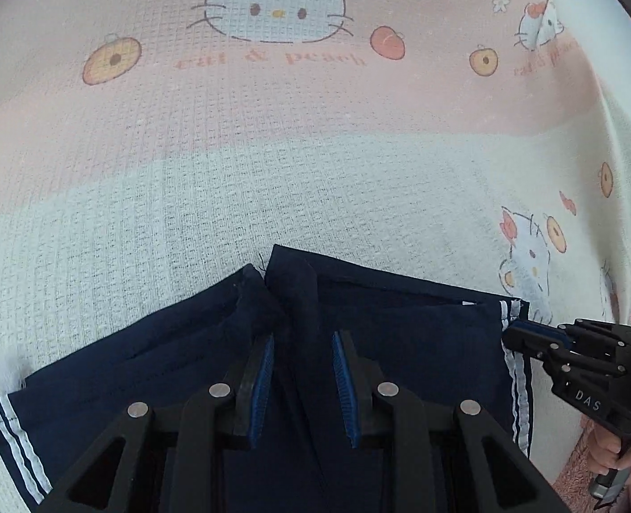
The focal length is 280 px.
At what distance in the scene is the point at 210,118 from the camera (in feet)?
0.665

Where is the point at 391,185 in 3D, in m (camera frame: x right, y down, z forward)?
(0.065, -0.060, 0.222)

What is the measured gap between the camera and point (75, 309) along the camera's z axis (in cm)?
11.9

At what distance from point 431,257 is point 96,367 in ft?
0.799

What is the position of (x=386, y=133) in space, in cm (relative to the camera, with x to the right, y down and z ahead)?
(7.2, -12.4, 25.1)

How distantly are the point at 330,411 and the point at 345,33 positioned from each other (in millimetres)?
410

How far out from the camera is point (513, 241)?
0.809 ft

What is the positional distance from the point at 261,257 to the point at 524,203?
13.64 inches

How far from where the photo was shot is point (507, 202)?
27.0 cm

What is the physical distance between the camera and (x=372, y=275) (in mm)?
178

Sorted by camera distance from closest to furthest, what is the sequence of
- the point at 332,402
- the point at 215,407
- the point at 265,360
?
the point at 215,407 < the point at 265,360 < the point at 332,402

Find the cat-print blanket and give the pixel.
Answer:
(262, 171)

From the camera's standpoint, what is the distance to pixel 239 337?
0.139 meters

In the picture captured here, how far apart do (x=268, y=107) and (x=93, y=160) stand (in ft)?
0.533

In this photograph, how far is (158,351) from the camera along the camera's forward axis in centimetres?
12.5

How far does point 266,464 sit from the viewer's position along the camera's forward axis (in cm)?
11.5

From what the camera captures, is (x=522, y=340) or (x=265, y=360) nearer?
(x=265, y=360)

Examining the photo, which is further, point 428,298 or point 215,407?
point 428,298
